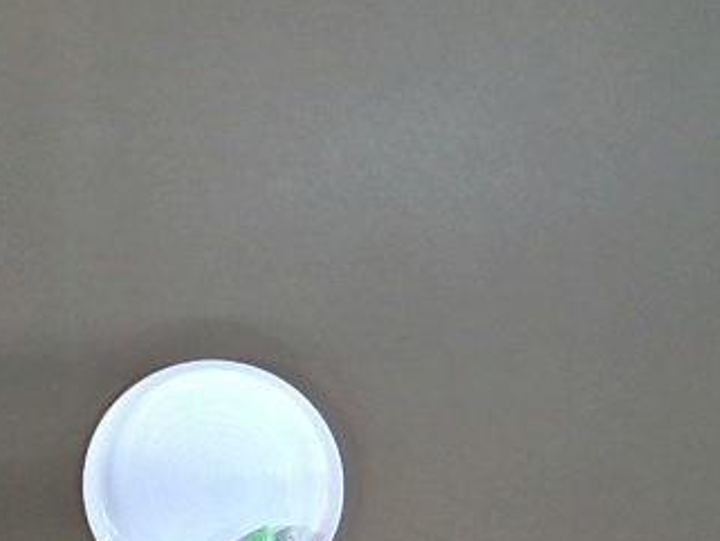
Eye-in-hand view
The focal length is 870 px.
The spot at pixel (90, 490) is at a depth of 58.6 cm.
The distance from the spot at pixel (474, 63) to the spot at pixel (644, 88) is 11.8 cm.
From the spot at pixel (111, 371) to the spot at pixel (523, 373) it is 29.4 cm.
